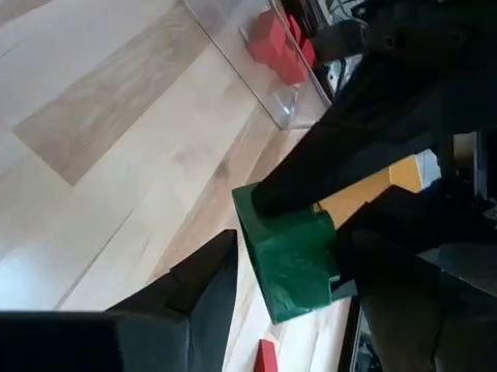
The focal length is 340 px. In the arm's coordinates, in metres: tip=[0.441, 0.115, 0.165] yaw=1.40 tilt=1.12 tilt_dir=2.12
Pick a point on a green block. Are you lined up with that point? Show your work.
Green block: at (290, 238)
Going straight down, the gripper lands at: (42, 260)
Error right in the image ≈ -0.018 m, after correcting for the viewing angle (in raw pixels, the point is right of the landing spot)
Error up in the image ≈ 0.000 m
Image right, in the arm's axes = (cos(yaw), sin(yaw)) = (cos(1.40), sin(1.40)) = (0.170, 0.985)
Image up, in the arm's axes = (-sin(yaw), cos(yaw)) = (-0.985, 0.170)
Move = error right × image right + error up × image up = -0.018 × (0.170, 0.985) + 0.000 × (-0.985, 0.170) = (-0.003, -0.018) m
Goal = tip + move = (0.441, 0.115) + (-0.003, -0.018) = (0.438, 0.097) m
Distance to move = √((-0.003)² + (-0.018)²) = 0.018 m
Lined up (within 0.02 m)? 0.018 < 0.02, so yes
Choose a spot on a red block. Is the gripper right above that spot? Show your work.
Red block: at (267, 31)
Going straight down, the gripper lands at: (42, 260)
Error right in the image ≈ 0.192 m
Error up in the image ≈ 0.283 m
Image right, in the arm's axes = (cos(yaw), sin(yaw)) = (cos(1.40), sin(1.40)) = (0.170, 0.985)
Image up, in the arm's axes = (-sin(yaw), cos(yaw)) = (-0.985, 0.170)
Move = error right × image right + error up × image up = 0.192 × (0.170, 0.985) + 0.283 × (-0.985, 0.170) = (-0.246, 0.237) m
Goal = tip + move = (0.441, 0.115) + (-0.246, 0.237) = (0.195, 0.352) m
Distance to move = √((-0.246)² + 0.237²) = 0.342 m
Lined up (within 0.02 m)? 0.342 ≥ 0.02, so no
